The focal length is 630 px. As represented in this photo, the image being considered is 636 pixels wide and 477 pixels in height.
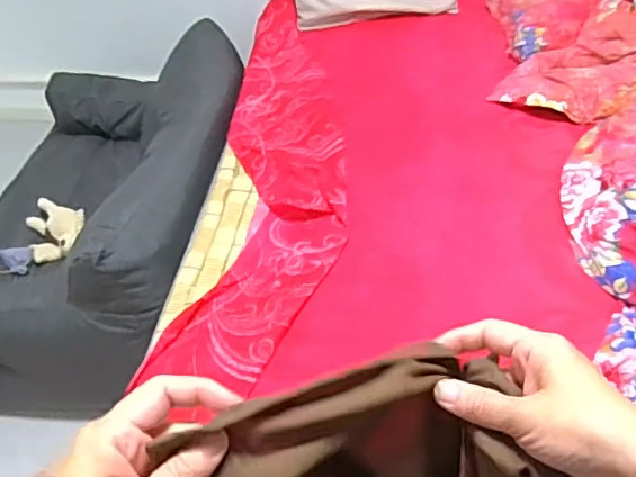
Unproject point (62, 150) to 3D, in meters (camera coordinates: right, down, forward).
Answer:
(-0.778, -0.265, 2.007)

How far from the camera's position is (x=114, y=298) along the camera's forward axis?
4.280 ft

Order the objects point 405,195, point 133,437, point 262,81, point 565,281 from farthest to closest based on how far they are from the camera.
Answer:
point 262,81 > point 405,195 > point 565,281 > point 133,437

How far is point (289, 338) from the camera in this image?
3.544 feet

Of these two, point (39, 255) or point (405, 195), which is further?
point (39, 255)

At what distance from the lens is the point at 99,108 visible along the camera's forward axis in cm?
208.5

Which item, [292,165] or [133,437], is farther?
[292,165]

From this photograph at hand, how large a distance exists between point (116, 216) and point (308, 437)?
1065 mm

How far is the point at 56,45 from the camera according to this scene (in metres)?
2.550

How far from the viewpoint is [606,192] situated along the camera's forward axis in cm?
120.6

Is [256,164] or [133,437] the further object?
[256,164]

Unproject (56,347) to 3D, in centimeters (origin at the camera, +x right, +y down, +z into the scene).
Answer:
(-57.6, 24.4, 142.8)

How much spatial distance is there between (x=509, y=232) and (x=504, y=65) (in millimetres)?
624

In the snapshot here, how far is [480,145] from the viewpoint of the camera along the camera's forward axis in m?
1.428

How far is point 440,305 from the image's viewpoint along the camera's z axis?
112.6 cm

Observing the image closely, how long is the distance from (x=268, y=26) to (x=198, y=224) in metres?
0.759

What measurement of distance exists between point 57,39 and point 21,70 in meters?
0.179

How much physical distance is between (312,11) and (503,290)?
3.440 ft

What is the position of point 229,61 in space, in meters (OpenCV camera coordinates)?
(-0.244, -0.491, 1.817)

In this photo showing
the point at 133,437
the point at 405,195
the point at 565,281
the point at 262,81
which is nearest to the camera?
the point at 133,437

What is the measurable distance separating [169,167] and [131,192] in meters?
0.124

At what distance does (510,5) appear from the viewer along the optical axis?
1.724 m

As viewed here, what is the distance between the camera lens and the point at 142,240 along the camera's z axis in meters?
1.308
